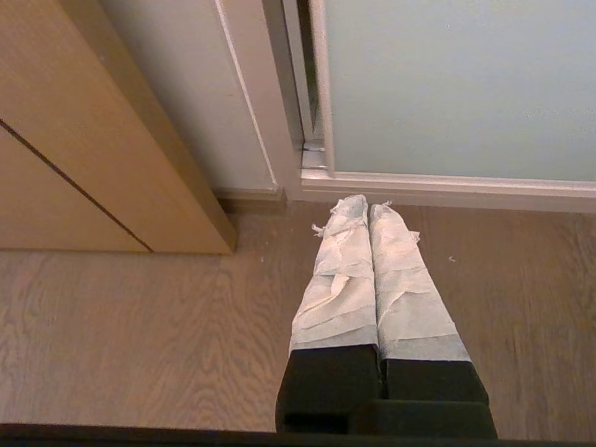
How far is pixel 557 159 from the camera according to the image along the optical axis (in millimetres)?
647

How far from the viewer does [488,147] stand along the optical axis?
639 mm

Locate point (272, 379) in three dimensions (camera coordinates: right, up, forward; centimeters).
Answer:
(-4.2, -26.3, 67.8)

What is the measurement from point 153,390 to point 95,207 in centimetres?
31.8

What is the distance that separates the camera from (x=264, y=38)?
0.476m

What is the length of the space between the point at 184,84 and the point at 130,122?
0.137 metres

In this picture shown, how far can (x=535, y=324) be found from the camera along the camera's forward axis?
2.197 ft

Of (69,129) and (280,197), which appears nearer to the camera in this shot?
(69,129)

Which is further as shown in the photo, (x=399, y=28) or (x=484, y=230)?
(x=484, y=230)

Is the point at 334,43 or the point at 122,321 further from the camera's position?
the point at 122,321

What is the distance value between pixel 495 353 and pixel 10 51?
2.458ft

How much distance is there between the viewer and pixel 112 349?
2.395 ft

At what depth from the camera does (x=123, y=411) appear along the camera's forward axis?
0.682m

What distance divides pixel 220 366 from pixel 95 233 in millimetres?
315

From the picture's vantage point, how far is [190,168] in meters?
0.560

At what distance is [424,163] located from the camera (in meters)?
0.698

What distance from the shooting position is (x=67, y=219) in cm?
67.3

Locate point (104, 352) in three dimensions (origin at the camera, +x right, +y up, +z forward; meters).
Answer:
(-0.339, -0.227, 0.728)

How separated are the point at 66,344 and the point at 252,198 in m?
0.422

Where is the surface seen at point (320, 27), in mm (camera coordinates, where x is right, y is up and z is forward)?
(27, 227, 469)

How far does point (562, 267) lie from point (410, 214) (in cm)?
29.4
